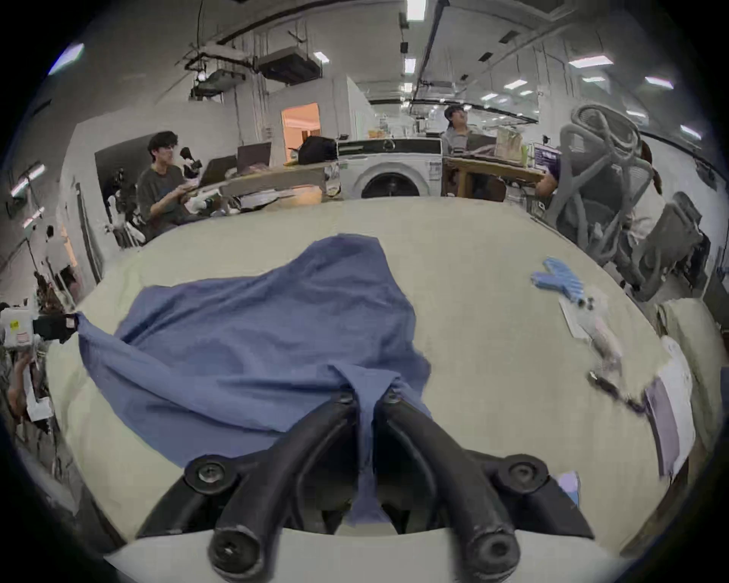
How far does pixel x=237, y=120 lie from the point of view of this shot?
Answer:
Around 397.8 cm
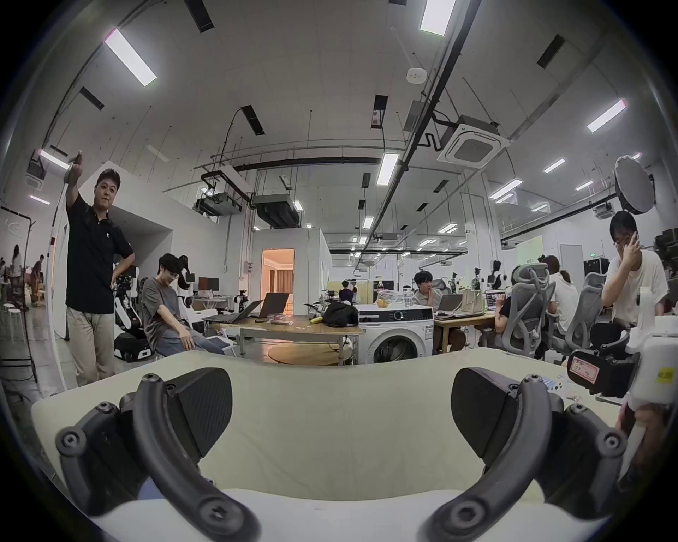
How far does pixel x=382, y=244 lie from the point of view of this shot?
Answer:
Around 921.8 cm
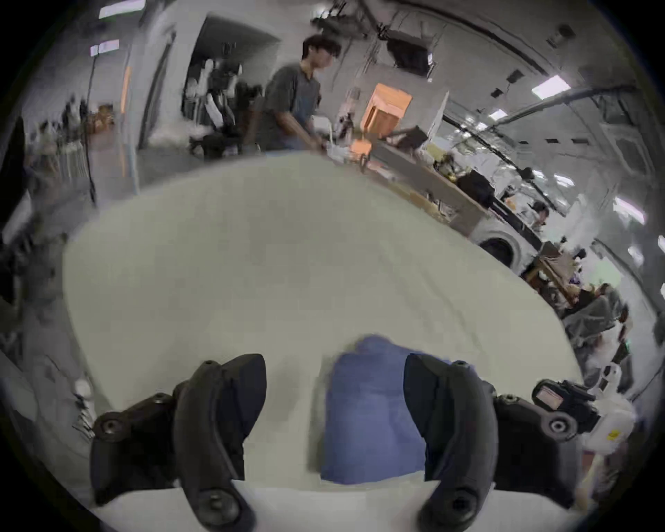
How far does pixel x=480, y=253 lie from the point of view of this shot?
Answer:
Around 80.8 cm
